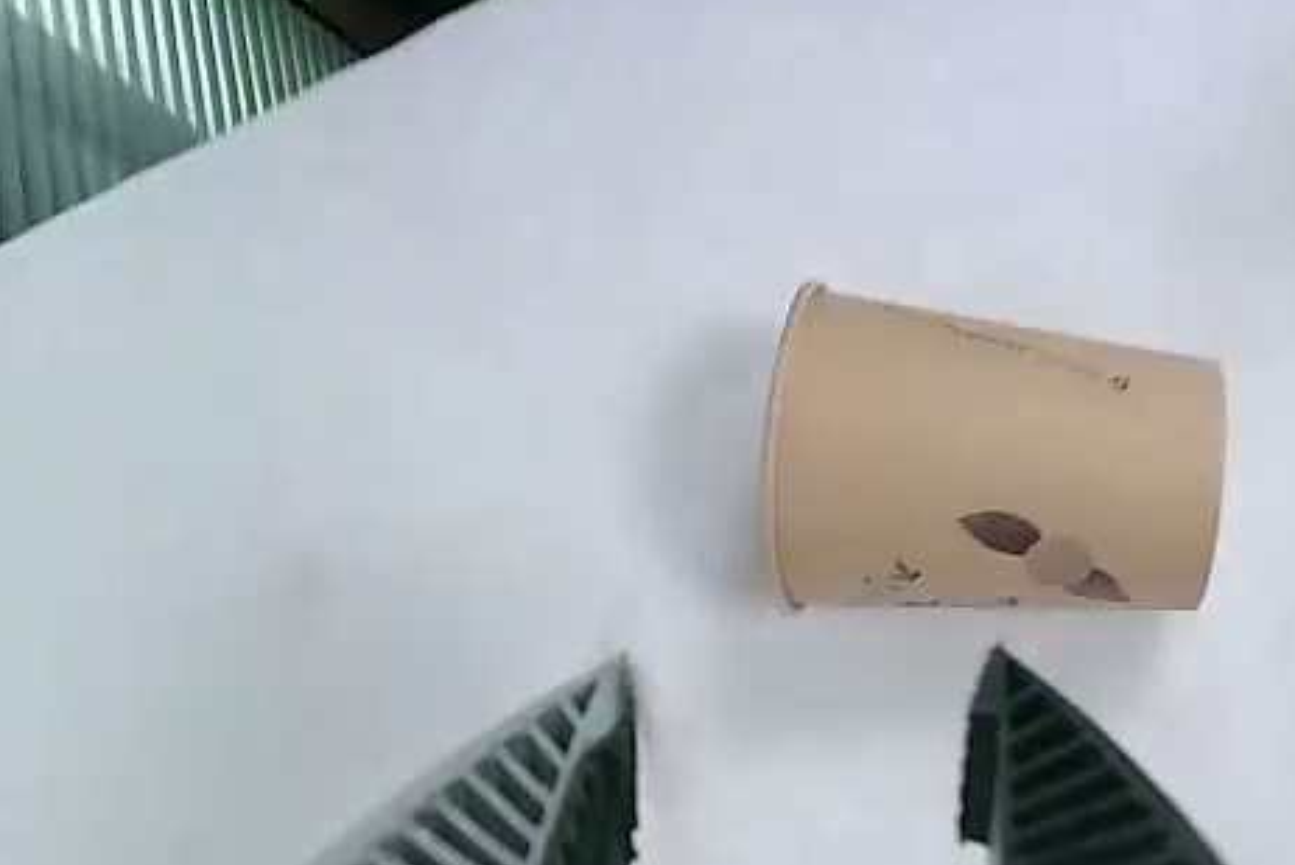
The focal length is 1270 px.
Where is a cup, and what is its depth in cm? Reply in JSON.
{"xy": [997, 457], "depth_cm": 22.5}
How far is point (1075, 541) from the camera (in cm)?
22.7
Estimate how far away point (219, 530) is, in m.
0.34
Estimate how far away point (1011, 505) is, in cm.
22.6
